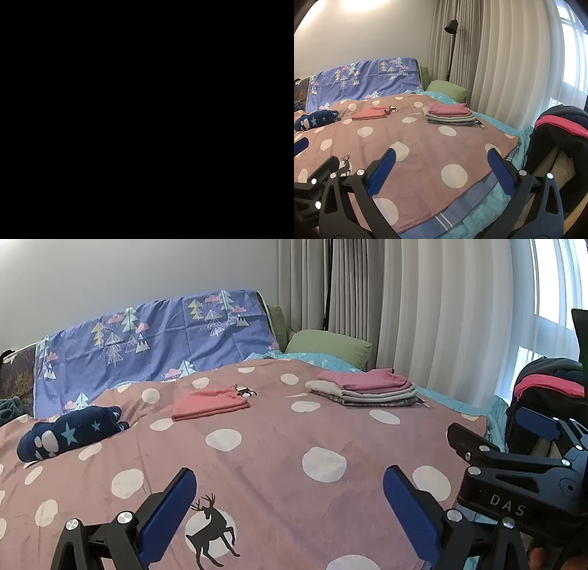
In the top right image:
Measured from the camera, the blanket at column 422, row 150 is 322 mm away.
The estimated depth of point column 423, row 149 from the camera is 326 mm.
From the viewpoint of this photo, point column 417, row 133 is 389 mm away.
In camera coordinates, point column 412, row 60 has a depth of 1290 mm.
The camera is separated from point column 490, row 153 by 101 mm.
